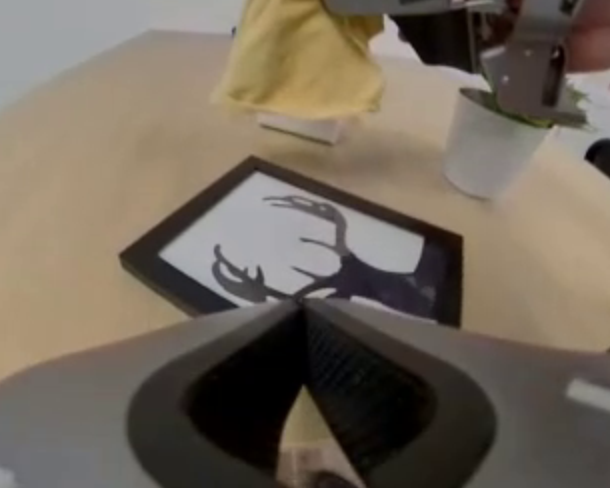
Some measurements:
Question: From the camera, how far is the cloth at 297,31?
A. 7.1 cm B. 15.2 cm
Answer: B.

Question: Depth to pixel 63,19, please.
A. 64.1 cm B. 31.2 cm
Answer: A.

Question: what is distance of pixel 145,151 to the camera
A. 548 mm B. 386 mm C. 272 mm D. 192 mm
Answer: C.

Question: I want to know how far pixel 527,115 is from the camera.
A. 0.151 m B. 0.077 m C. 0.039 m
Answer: A.

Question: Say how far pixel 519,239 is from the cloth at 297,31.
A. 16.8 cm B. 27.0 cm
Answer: B.

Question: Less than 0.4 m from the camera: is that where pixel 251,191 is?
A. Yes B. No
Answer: A.

